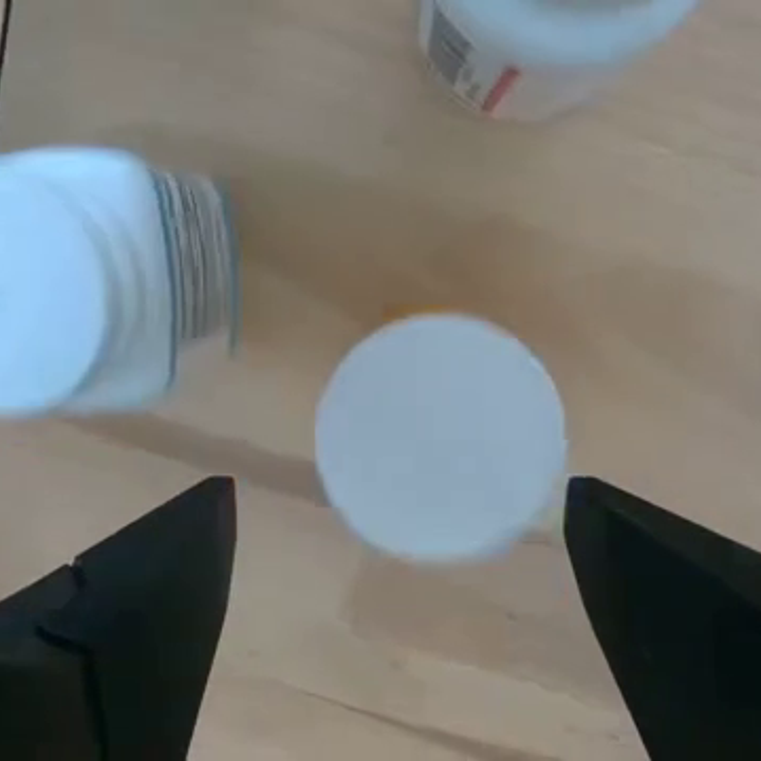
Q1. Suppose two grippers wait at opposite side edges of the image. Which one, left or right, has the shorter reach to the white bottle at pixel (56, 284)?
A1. Left.

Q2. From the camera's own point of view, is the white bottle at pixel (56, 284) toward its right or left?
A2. Left.

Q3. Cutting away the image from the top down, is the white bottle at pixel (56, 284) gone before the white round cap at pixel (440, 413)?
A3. Yes.

